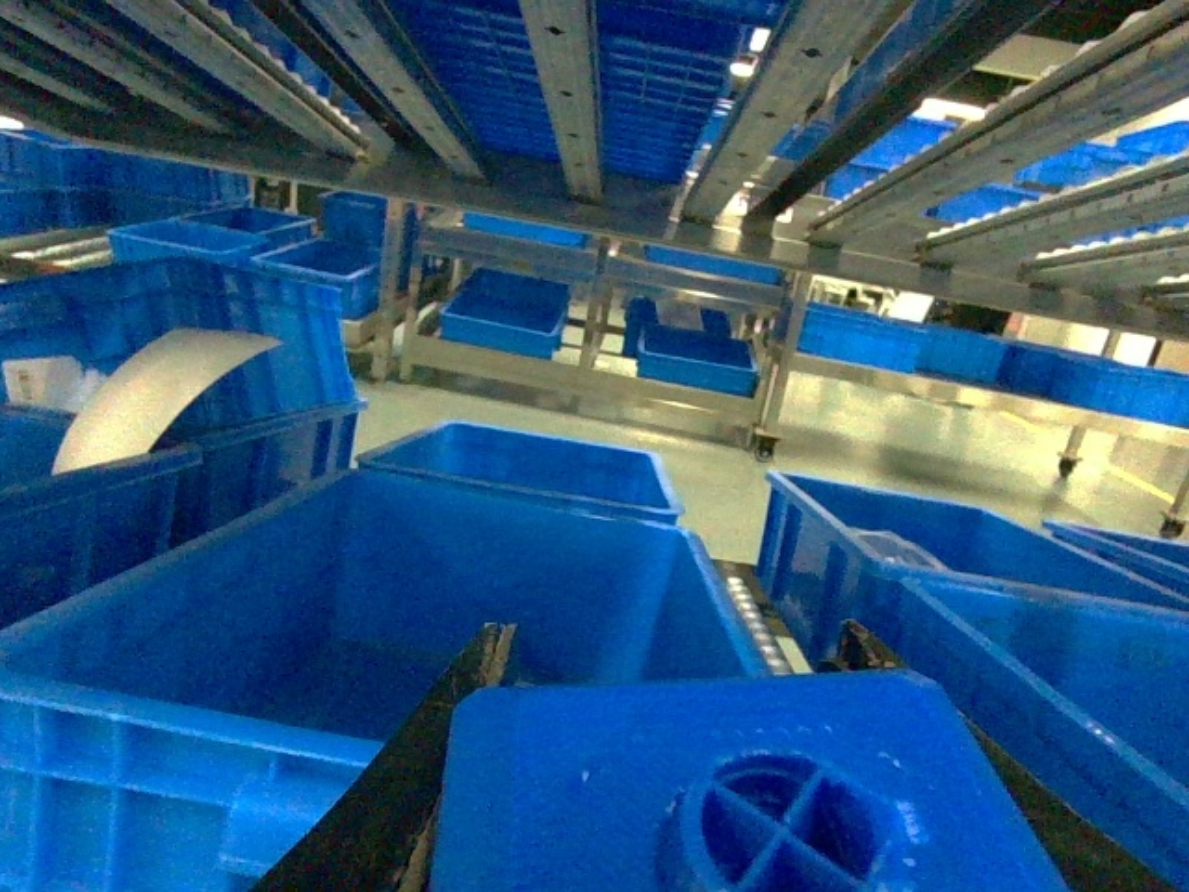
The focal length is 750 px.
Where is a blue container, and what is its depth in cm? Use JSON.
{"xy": [576, 474], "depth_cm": 106.7}
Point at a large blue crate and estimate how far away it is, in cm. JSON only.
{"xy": [840, 543], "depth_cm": 76.2}
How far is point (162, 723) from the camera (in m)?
0.24
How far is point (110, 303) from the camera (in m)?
0.67
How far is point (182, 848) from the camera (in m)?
0.26
